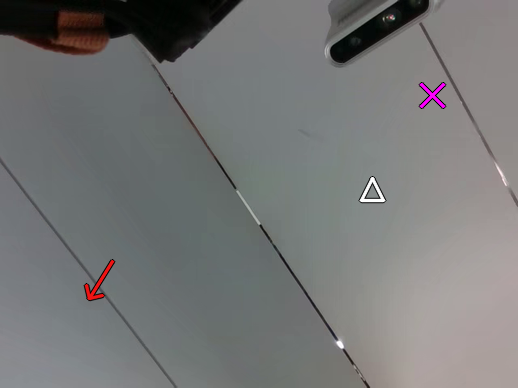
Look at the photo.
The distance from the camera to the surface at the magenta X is 80 centimeters.
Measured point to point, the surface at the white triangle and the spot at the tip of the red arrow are 53 centimeters apart.
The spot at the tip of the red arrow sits 54 centimeters from the camera.
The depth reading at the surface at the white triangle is 87 centimeters.
